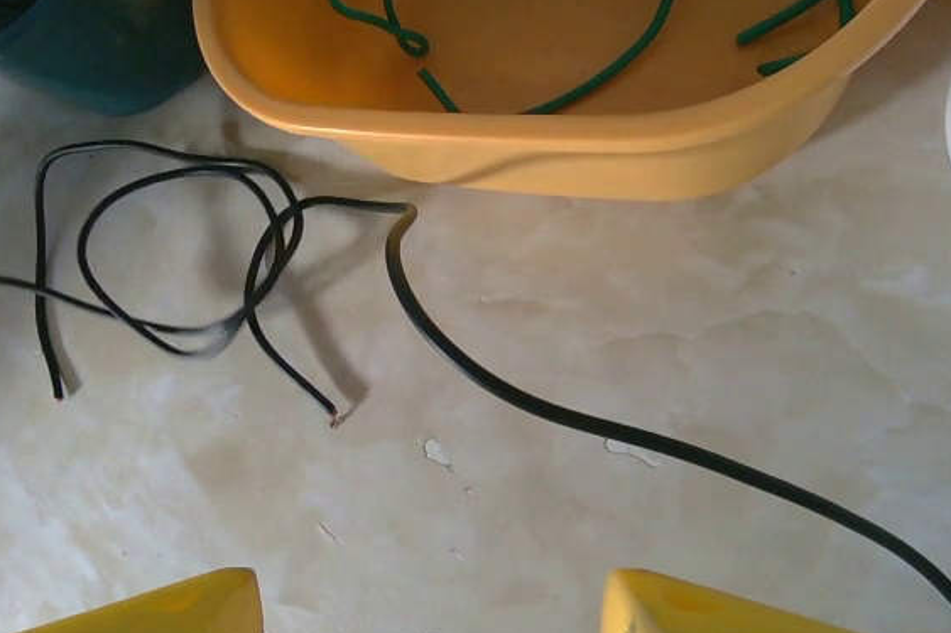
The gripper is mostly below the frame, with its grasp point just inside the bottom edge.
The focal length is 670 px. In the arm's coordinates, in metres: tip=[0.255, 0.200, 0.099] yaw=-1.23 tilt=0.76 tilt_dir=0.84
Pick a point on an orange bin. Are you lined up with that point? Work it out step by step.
Orange bin: at (688, 124)
Where the gripper would land if lowered straight down: (571, 549)
Error right in the image ≈ 0.039 m
Error up in the image ≈ 0.076 m
Image right, in the arm's axes = (cos(yaw), sin(yaw)) = (cos(-1.23), sin(-1.23)) = (0.334, -0.942)
Image up, in the arm's axes = (-sin(yaw), cos(yaw)) = (0.942, 0.334)
Move = error right * image right + error up * image up = 0.039 * (0.334, -0.942) + 0.076 * (0.942, 0.334) = (0.085, -0.011) m
Target = tip + move = (0.255, 0.200) + (0.085, -0.011) = (0.340, 0.189) m
Distance to move = sqrt(0.085^2 + (-0.011)^2) = 0.086 m
Lined up (within 0.02 m)? 0.086 >= 0.02, so no
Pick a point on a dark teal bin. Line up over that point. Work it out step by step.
Dark teal bin: at (80, 19)
Where the gripper would land if lowered straight down: (571, 549)
Error right in the image ≈ -0.128 m
Error up in the image ≈ 0.155 m
Image right, in the arm's axes = (cos(yaw), sin(yaw)) = (cos(-1.23), sin(-1.23)) = (0.334, -0.942)
Image up, in the arm's axes = (-sin(yaw), cos(yaw)) = (0.942, 0.334)
Move = error right * image right + error up * image up = -0.128 * (0.334, -0.942) + 0.155 * (0.942, 0.334) = (0.103, 0.172) m
Target = tip + move = (0.255, 0.200) + (0.103, 0.172) = (0.358, 0.372) m
Distance to move = sqrt(0.103^2 + 0.172^2) = 0.200 m
Already lined up (within 0.02 m)? 0.200 >= 0.02, so no
